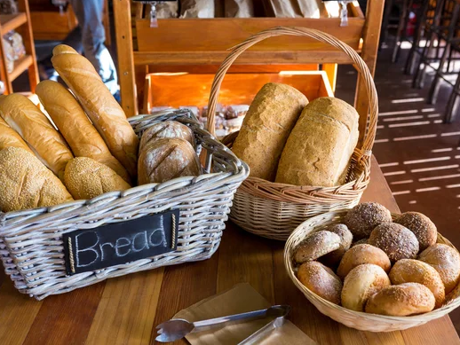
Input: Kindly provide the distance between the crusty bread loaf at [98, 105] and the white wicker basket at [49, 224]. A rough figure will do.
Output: Somewhere around 0.3 m.
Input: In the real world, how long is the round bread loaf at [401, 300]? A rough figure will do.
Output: Probably 0.1 m.
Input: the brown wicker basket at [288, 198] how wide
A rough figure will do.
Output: I'd put it at 0.3 m.
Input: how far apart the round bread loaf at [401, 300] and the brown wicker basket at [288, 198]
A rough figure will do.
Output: roughly 0.3 m
